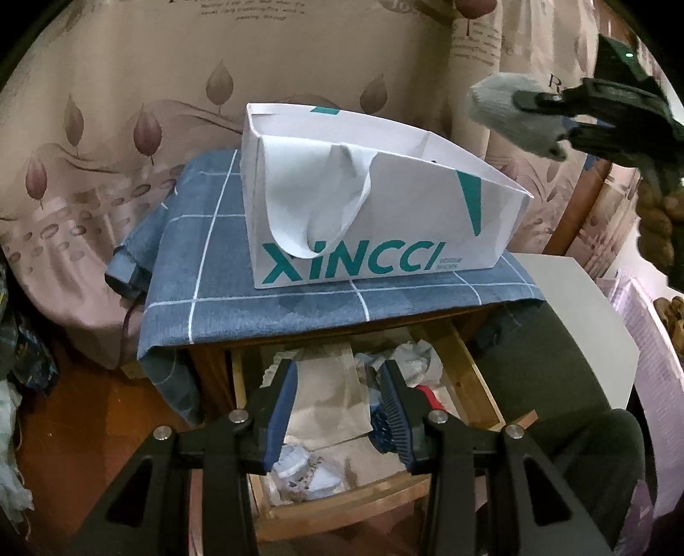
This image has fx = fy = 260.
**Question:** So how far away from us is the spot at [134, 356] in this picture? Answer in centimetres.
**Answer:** 43.4 cm

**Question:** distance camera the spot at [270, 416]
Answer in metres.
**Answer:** 0.077 m

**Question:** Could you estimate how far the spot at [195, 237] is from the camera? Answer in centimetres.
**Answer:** 22.4 cm

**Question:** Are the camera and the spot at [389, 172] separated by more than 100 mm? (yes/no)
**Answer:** Yes

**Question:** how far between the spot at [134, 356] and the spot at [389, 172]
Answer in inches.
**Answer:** 23.3 in

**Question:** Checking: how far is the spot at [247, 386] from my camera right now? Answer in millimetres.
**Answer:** 341 mm

